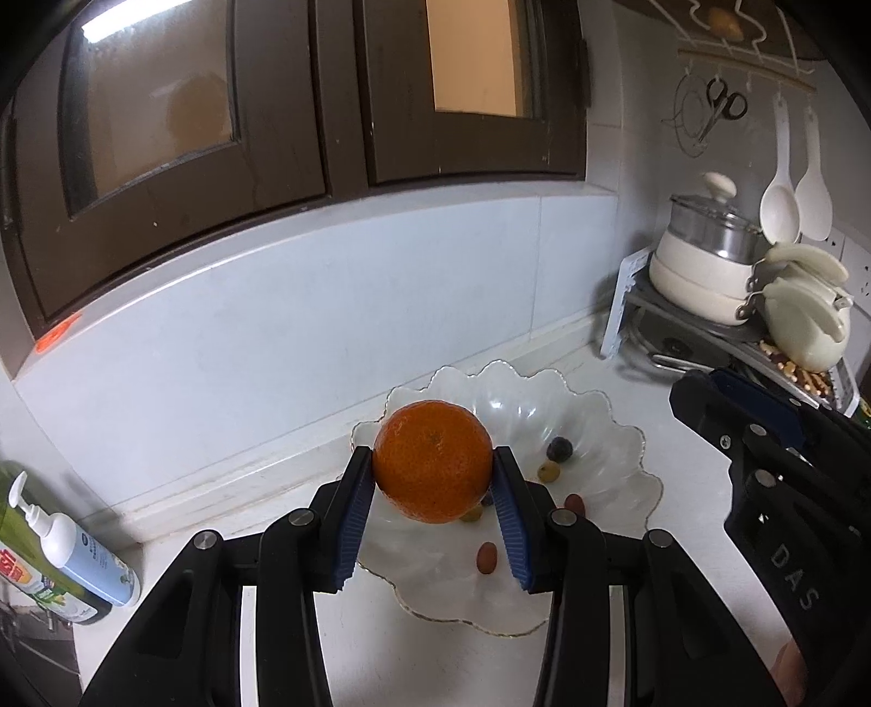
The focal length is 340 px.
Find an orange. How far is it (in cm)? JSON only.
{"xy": [434, 450], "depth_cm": 10.5}
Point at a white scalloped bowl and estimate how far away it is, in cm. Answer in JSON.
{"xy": [428, 563], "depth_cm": 25.3}
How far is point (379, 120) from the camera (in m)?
0.257
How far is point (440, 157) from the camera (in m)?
0.311
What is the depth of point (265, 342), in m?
0.258
